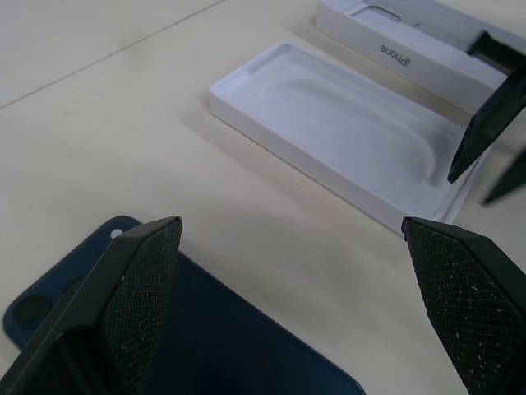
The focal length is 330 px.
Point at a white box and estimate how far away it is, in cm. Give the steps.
Pixel: (380, 150)
Edge pixels: (245, 65), (462, 200)
Apparent span = sqrt((462 - 245)^2 + (200 - 65)^2) = 256 px
Real span ≈ 17.5 cm
Distance = focal length * real span / apparent span = 330 * 17.5 / 256 = 22.6 cm
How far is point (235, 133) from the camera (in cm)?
22.5
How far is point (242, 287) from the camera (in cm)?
16.1
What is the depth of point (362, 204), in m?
0.19
